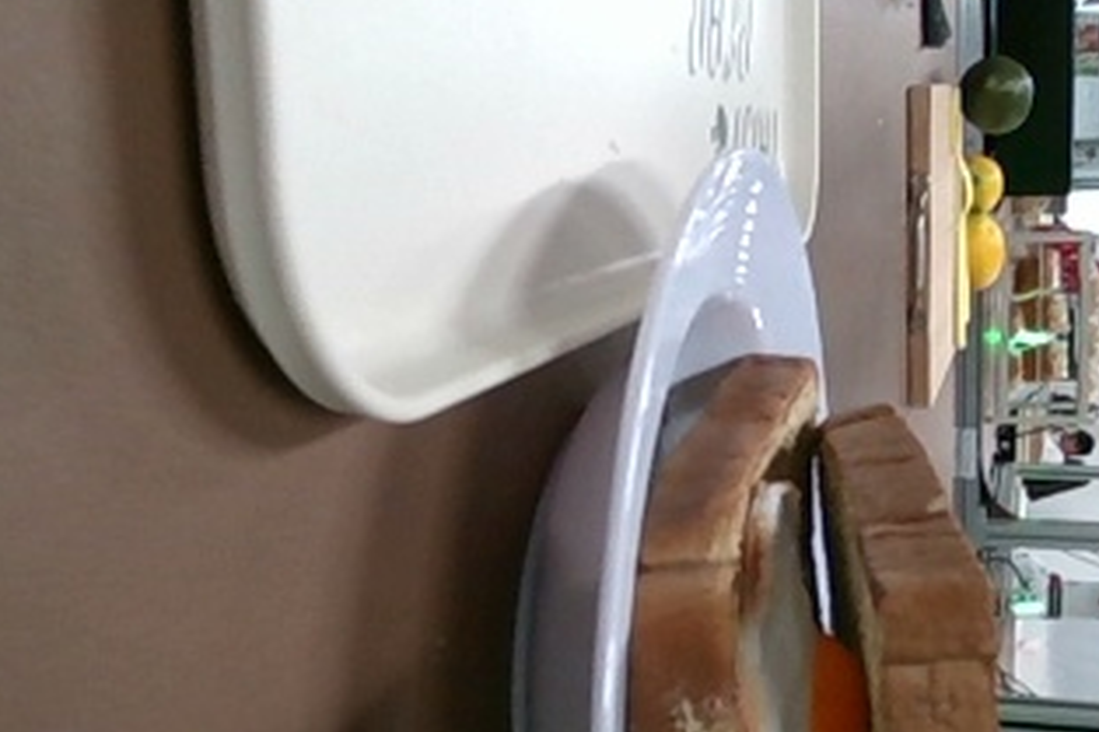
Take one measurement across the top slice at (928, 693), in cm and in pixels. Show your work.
Real span ≈ 2.0 cm
Opposite edges: (871, 701), (996, 684)
Span in pixels = √((996 − 871)² + (701 − 684)²) = 126 px
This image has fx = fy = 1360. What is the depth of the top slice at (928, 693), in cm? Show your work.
Depth = focal length × real span / span in pixels = 1360 × 2.0 / 126 = 21.6 cm
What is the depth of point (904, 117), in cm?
94.9
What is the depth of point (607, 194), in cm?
30.2
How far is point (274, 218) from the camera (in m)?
0.153
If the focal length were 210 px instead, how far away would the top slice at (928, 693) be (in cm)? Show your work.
Depth = focal length × real span / span in pixels = 210 × 2.0 / 126 = 3.3 cm
